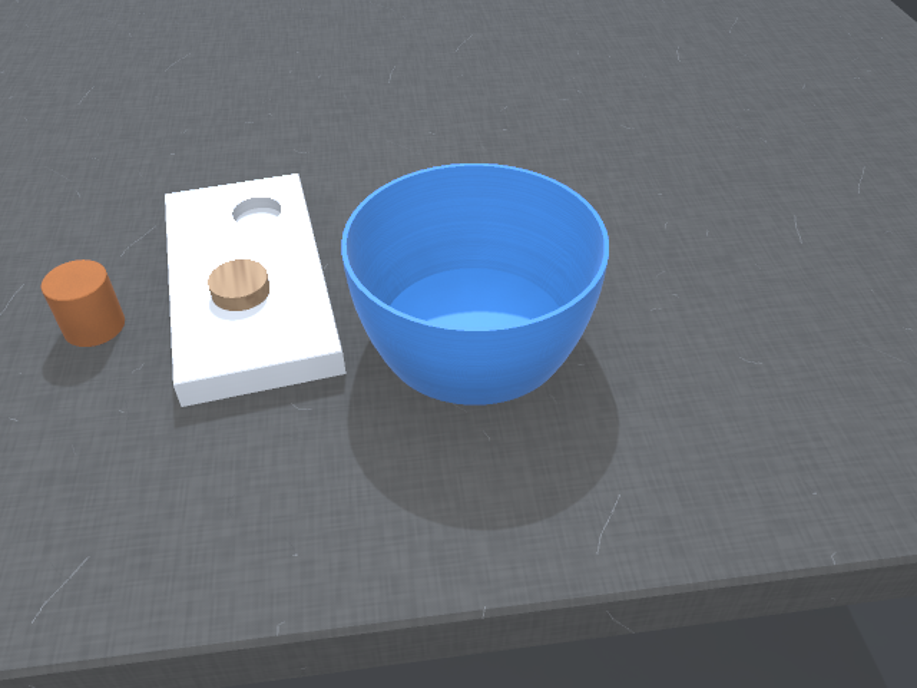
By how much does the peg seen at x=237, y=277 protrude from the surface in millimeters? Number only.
8
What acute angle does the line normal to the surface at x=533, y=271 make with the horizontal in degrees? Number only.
21
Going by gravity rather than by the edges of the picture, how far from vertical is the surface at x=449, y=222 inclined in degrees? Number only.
12
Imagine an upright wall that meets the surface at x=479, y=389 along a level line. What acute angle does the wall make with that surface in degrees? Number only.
17
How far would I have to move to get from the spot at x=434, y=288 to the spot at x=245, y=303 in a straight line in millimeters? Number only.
83
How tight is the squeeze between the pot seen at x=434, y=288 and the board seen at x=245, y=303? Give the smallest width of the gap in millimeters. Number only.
12
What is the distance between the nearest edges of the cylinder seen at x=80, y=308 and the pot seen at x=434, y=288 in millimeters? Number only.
103
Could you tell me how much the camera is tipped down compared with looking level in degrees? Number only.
45
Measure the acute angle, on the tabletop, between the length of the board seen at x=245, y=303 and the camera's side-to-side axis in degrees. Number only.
75
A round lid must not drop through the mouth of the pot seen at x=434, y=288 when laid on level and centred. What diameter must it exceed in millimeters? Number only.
99
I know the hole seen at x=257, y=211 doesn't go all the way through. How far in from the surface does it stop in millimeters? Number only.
6
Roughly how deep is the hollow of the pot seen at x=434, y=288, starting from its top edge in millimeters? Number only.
49
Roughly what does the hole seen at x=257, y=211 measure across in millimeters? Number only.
23
